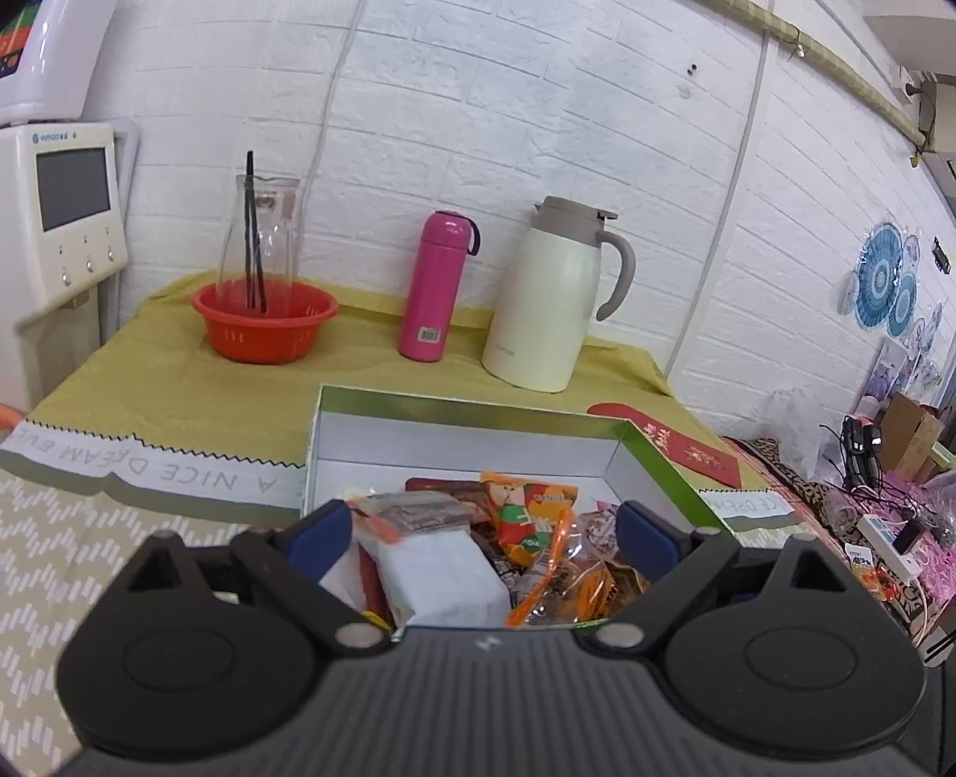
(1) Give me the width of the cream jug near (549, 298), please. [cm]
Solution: 14.8 cm
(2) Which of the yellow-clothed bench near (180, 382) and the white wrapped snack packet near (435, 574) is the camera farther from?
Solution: the yellow-clothed bench
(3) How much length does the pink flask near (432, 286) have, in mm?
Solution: 201 mm
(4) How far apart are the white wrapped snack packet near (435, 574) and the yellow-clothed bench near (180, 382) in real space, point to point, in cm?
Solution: 34.1 cm
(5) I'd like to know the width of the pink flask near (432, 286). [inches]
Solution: 2.4 in
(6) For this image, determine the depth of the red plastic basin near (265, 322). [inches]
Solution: 16.1 in
